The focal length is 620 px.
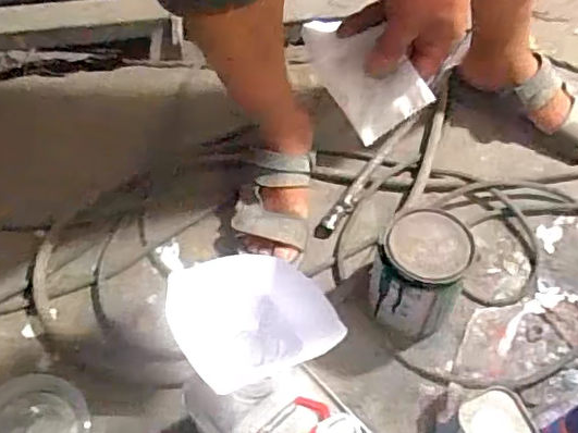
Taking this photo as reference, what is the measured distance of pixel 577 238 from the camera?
82.4cm

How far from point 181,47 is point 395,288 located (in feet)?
1.861

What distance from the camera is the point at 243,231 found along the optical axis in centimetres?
80.6

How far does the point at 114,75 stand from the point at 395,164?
495 mm

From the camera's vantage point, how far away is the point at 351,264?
0.826 metres

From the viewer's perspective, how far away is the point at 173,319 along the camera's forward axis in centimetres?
49.4

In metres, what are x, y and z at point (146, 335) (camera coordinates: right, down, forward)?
(-0.178, 0.149, 0.780)

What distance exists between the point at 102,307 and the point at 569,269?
24.03 inches

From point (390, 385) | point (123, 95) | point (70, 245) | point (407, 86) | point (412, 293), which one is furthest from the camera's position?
point (123, 95)

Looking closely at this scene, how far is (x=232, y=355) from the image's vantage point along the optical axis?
1.650 feet

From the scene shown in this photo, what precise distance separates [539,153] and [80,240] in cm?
66.4

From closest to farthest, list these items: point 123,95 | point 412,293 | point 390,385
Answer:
1. point 412,293
2. point 390,385
3. point 123,95

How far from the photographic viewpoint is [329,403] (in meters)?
0.581

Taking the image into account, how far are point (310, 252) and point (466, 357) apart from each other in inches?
9.39

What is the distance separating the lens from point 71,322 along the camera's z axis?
0.793 meters

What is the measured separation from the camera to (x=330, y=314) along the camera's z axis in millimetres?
498

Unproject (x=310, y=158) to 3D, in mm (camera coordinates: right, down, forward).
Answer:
(29, -77, 822)

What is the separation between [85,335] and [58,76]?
0.494 m

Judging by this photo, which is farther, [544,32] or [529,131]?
[544,32]

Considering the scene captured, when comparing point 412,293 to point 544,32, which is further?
point 544,32

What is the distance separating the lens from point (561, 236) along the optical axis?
83.0 centimetres

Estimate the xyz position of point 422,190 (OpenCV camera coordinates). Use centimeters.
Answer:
(18.8, -3.6, 86.3)

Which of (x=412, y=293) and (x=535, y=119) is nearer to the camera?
(x=412, y=293)
